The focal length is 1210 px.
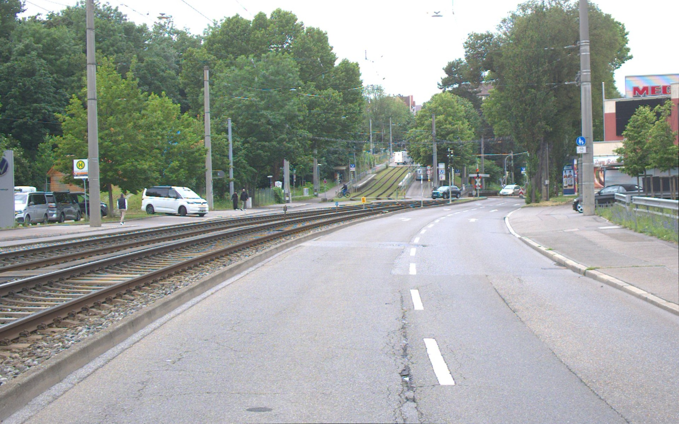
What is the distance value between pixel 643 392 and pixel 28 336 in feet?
20.5

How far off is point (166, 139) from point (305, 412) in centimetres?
6692

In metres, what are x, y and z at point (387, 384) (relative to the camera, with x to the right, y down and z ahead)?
(0.40, 1.40, 9.69)

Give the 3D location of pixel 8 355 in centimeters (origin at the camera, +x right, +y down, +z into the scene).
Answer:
(-298, 133, 1098)

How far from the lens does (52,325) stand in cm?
1322

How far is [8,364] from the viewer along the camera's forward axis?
10.4 m

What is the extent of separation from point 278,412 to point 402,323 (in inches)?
229

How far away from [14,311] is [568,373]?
7.92 m

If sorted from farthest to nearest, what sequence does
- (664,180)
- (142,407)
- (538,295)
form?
(664,180)
(538,295)
(142,407)

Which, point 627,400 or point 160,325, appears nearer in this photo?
point 627,400

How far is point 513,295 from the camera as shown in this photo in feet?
57.7

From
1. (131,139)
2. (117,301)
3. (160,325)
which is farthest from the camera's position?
(131,139)

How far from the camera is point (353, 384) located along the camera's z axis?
9.63m

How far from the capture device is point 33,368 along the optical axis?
32.1 ft

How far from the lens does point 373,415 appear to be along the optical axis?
8.27 meters

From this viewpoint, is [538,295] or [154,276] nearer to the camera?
[538,295]

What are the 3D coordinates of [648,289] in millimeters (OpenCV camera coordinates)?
(4483, 1175, 17475)

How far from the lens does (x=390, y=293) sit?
1786 cm

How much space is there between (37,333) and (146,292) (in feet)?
17.8

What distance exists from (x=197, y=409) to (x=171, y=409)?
0.67ft

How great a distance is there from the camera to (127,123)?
245ft

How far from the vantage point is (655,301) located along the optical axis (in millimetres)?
16340

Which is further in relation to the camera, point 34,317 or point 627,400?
point 34,317
